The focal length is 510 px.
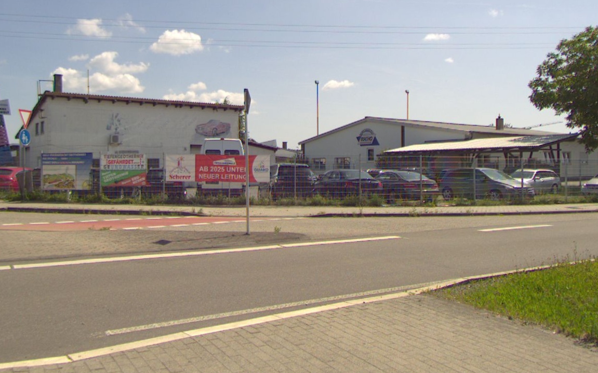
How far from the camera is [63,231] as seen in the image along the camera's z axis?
1006 cm

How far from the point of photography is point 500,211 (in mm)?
17705

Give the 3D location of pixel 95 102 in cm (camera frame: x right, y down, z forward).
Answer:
(-1312, -516, 3173)

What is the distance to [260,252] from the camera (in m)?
8.40

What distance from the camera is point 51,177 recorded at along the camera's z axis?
19263 mm

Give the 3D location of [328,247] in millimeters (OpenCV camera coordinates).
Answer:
(496, 1042, 9302)

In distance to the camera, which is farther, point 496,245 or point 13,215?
point 13,215

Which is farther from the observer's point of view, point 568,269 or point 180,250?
point 180,250

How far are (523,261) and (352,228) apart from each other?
4.68 metres

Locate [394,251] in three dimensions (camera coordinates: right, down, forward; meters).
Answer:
(1.62, 1.07, 9.04)

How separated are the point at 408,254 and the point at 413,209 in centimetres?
926

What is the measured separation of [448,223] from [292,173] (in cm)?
754

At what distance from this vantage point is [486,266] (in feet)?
25.5

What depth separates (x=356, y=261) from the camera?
7939 mm

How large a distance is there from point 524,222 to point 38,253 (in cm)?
1174

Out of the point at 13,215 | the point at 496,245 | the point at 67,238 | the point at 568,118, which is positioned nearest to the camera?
the point at 67,238

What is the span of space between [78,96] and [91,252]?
85.7 feet

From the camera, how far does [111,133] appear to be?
3209 cm

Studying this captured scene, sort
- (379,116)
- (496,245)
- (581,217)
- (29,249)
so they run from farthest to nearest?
(379,116)
(581,217)
(496,245)
(29,249)

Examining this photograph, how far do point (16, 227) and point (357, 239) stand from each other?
7218 millimetres

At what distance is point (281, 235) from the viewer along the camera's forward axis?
10.4 m

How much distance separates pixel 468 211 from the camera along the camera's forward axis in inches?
695

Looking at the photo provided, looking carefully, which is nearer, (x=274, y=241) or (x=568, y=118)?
(x=274, y=241)
